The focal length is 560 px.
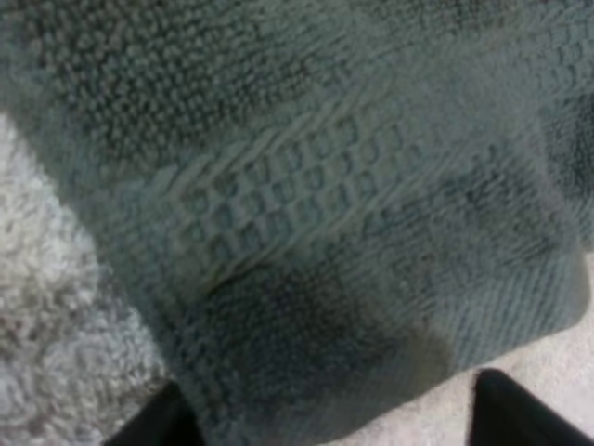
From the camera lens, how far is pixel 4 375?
3.61 inches

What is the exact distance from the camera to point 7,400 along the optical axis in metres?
0.093

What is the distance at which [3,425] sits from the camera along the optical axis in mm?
93

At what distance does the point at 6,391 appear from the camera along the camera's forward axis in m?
0.092

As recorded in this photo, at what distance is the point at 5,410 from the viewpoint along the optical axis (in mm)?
93
